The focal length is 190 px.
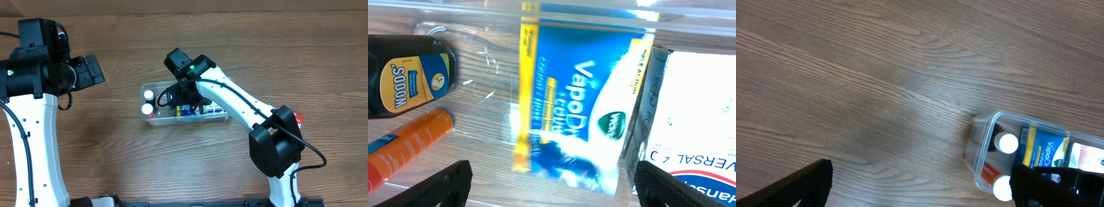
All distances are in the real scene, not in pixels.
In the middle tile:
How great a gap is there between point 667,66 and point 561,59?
6.0 centimetres

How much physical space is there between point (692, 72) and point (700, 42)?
0.06 m

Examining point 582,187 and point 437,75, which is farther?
point 582,187

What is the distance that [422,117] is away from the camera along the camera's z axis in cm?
16.6

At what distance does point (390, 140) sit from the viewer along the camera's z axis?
13.3cm

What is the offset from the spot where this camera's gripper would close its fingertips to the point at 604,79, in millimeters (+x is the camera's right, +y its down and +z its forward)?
(34, -49, 23)

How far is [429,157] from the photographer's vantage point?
21.0 centimetres

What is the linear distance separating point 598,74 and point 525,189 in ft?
0.52

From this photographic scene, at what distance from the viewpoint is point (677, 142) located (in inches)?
4.63

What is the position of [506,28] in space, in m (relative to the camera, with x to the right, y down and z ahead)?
(-0.036, -0.061, 0.152)

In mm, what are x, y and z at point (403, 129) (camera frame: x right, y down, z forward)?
(-117, 21, 147)

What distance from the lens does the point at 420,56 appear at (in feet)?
0.42

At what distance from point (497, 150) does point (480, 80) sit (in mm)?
76

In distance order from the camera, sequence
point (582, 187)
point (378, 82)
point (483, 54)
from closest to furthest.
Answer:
1. point (378, 82)
2. point (483, 54)
3. point (582, 187)

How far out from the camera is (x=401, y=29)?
164mm

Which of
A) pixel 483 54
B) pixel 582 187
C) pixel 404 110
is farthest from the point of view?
pixel 582 187

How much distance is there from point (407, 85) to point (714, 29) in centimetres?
21.7

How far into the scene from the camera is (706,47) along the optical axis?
138 millimetres

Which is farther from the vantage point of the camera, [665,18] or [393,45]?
[665,18]

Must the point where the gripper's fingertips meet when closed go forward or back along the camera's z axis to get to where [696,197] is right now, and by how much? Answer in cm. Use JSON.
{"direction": "back", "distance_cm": 3.7}

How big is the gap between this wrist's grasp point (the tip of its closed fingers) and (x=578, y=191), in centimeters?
12.6

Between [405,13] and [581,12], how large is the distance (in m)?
0.15

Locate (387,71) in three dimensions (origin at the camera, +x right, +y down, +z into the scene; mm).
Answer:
(-96, -18, 109)

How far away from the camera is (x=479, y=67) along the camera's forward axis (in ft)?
0.55

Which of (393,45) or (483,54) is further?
(483,54)

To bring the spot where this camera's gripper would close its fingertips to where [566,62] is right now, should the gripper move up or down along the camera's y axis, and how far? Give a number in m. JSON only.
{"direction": "up", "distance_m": 0.060}

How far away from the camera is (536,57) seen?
120 mm
